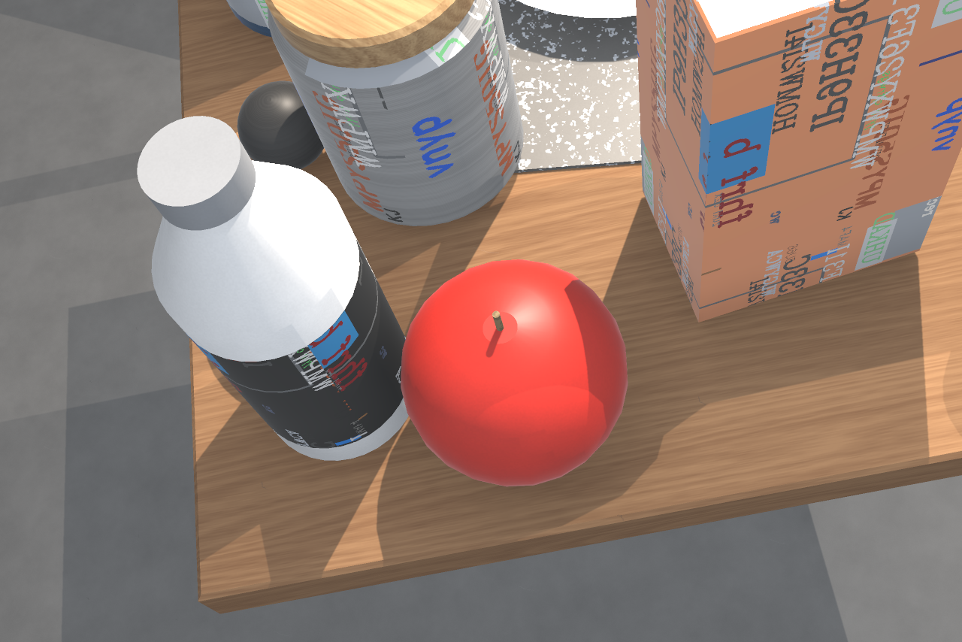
**Question:** Tell me the distance between the bottle at (273, 290) and the ball at (278, 127).
(a) 6.3 in
(b) 3.0 in
(c) 1.4 in
**Answer:** a

**Question:** Is it the case that the surface at (647, 7) is closer to the camera than the ball at (278, 127)?
(a) No
(b) Yes
**Answer:** b

**Question:** the bottle at (273, 290) further from lens than the surface at (667, 224)
(a) Yes
(b) No
**Answer:** b

**Question:** From the camera's point of view, which is nearer: the surface at (878, 225) or the surface at (6, 458)?
(a) the surface at (6, 458)
(b) the surface at (878, 225)
**Answer:** b

**Question:** Camera distance of the surface at (830, 205)?
(a) 30.3 in
(b) 7.8 in
(c) 15.4 in
**Answer:** c

**Question:** Estimate the distance from the camera to the surface at (735, 40).
(a) 17.1 in
(b) 36.7 in
(c) 11.6 in
(d) 25.0 in
**Answer:** c

**Question:** Calculate the distance from the surface at (6, 458) to the surface at (647, 7).
(a) 44.0 in
(b) 21.8 in
(c) 88.8 in
(d) 179.3 in
**Answer:** a

**Question:** 18 in: is the surface at (781, 25) farther than that from the camera?
(a) No
(b) Yes
**Answer:** a

